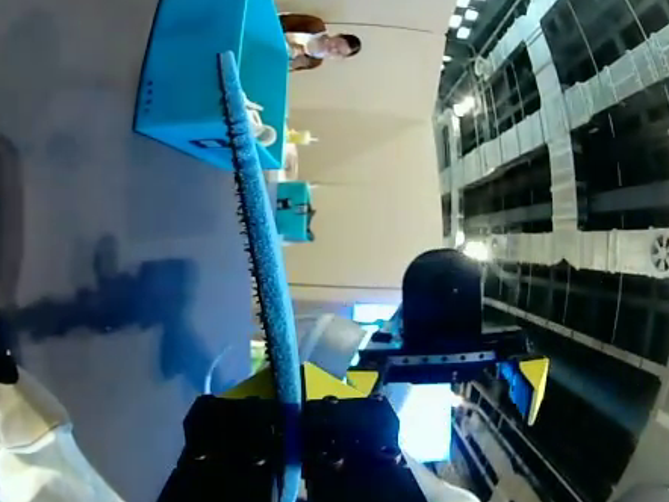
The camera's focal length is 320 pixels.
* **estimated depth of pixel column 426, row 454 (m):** 1.58
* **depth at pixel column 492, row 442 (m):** 4.66
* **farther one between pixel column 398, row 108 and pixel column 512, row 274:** pixel column 512, row 274
